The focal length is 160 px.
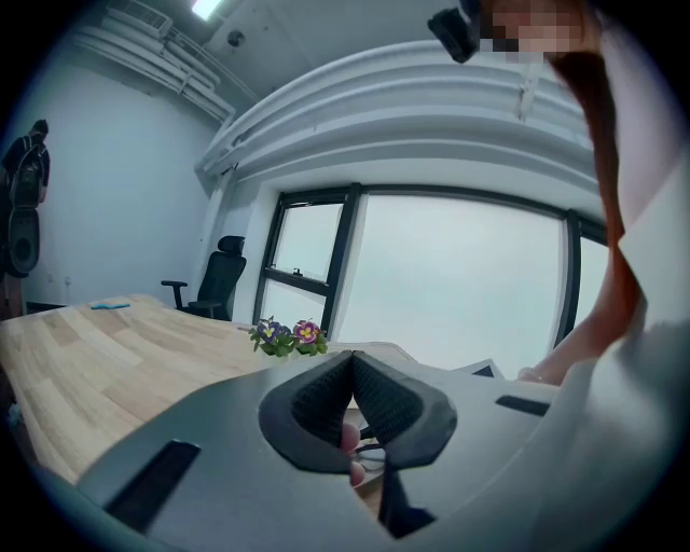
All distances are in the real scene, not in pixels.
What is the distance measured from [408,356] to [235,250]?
1.52 metres

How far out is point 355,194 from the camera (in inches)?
47.85

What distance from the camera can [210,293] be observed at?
1188 millimetres

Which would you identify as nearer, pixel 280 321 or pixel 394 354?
pixel 394 354

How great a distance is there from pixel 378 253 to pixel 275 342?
997mm

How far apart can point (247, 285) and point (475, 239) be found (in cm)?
198.9

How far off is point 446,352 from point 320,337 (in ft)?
3.15

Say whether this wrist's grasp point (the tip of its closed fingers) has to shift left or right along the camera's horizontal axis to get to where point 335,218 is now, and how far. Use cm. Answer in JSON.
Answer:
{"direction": "left", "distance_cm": 11.2}

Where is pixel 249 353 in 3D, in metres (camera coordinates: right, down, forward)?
(-0.306, 0.242, 0.433)

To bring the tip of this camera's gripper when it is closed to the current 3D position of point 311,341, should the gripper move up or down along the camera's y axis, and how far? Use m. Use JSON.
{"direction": "down", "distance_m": 0.121}

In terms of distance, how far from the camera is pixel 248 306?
1.54 m

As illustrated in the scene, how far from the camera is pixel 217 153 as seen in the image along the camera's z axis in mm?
1177

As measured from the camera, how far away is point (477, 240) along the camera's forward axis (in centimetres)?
91.0

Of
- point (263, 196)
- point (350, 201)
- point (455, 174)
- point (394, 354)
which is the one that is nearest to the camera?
point (394, 354)

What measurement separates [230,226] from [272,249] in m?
0.63

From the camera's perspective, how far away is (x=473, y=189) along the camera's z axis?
0.88 m

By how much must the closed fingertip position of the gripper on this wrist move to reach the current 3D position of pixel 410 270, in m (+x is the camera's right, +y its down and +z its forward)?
(0.427, -0.090, 0.989)

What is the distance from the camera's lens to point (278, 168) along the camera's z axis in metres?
1.32

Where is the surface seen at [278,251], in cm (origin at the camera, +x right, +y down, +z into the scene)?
(-73.1, -24.9, 163.0)

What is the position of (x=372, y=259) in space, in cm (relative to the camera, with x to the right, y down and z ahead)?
(18.6, -12.2, 122.3)

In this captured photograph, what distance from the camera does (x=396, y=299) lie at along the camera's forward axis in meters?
1.13

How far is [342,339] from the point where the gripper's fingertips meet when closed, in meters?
1.25

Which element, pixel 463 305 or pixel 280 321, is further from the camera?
pixel 280 321

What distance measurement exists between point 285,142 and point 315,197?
557 millimetres

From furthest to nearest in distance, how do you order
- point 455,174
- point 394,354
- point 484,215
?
point 484,215, point 455,174, point 394,354

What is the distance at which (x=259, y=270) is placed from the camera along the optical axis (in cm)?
158.8

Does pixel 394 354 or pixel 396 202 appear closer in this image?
pixel 394 354
